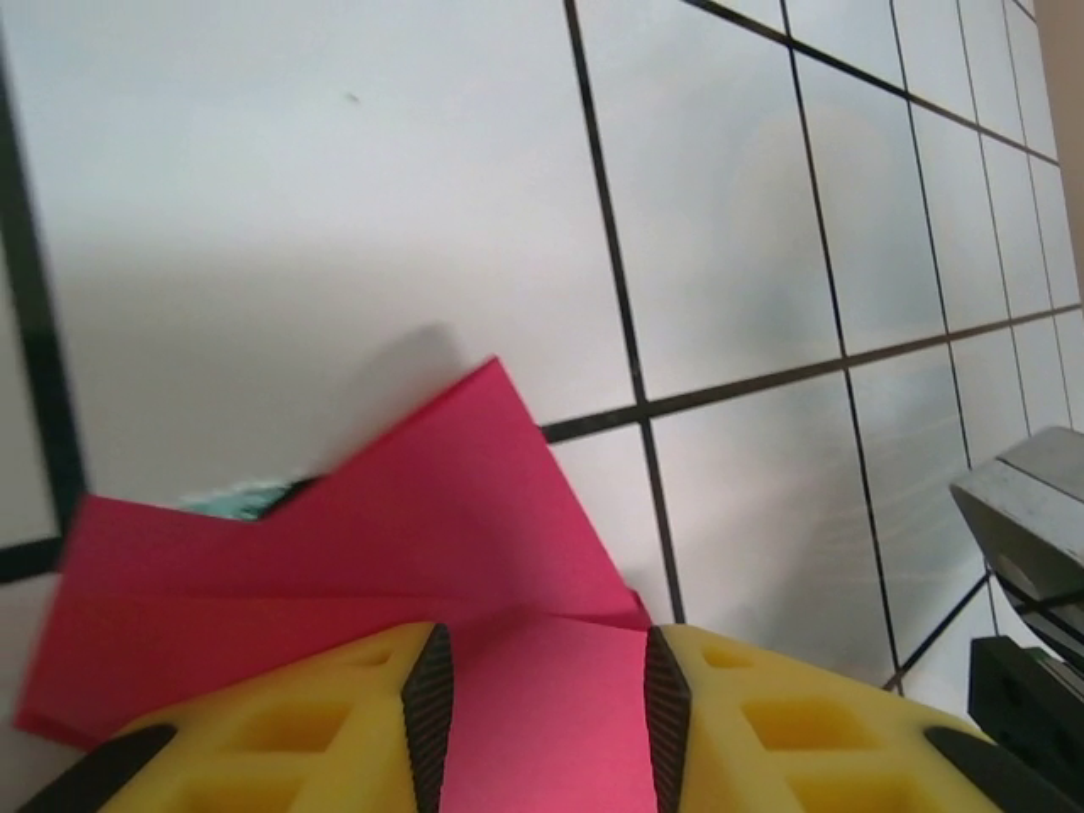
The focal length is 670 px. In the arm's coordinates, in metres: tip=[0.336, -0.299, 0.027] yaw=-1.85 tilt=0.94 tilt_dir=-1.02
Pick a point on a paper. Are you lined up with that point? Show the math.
Paper: at (424, 508)
Spot straight below the gripper: (474, 639)
Offset right in the picture ~ -0.010 m
Offset up in the picture ~ 0.021 m
Picture right, in the arm's axes = (cos(yaw), sin(yaw)) = (cos(-1.85), sin(-1.85)) = (-0.276, -0.961)
Picture up, in the arm's axes = (-sin(yaw), cos(yaw)) = (0.961, -0.276)
Move = offset right * picture right + offset up * picture up = -0.010 * (-0.276, -0.961) + 0.021 * (0.961, -0.276) = (0.023, 0.004) m
Target = tip + move = (0.336, -0.299) + (0.023, 0.004) = (0.359, -0.295) m
Length of the move = sqrt(0.023**2 + 0.004**2) = 0.023 m
Lined up (within 0.02 m)? 0.023 >= 0.02, so no
